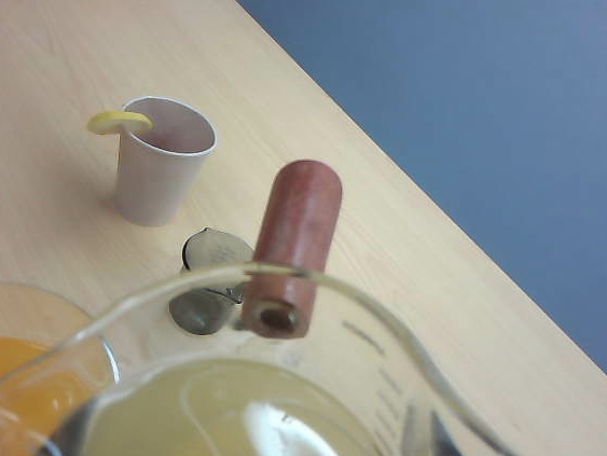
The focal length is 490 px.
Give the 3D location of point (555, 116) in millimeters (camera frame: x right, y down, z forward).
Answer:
(740, -326, 1433)

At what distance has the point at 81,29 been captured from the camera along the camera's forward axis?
0.606 metres

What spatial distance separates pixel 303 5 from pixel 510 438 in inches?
75.17

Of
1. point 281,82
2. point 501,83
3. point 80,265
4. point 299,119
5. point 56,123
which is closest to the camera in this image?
point 80,265

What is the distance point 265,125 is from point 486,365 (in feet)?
1.271

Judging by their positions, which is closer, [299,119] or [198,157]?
[198,157]

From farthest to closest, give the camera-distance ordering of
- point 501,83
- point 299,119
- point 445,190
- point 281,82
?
point 445,190, point 501,83, point 281,82, point 299,119

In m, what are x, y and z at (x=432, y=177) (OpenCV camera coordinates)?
(0.467, -0.183, 1.762)

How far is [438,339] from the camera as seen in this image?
0.499 meters

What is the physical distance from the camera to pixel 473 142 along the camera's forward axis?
1.626m

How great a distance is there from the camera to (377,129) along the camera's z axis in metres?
1.885

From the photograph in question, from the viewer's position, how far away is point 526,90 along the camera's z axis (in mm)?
1473

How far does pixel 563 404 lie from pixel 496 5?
132.9 centimetres

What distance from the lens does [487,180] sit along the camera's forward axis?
1.623m

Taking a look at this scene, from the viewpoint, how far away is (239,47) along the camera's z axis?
76.1 centimetres

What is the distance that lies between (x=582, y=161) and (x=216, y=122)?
4.020ft

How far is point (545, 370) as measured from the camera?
538mm

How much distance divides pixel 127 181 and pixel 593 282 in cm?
147.4

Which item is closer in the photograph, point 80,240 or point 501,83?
point 80,240

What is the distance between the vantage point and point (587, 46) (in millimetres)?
1339

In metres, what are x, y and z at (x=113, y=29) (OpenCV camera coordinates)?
(-0.245, -0.257, 0.639)

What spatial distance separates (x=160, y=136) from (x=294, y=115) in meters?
0.288

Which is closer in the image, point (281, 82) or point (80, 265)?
point (80, 265)
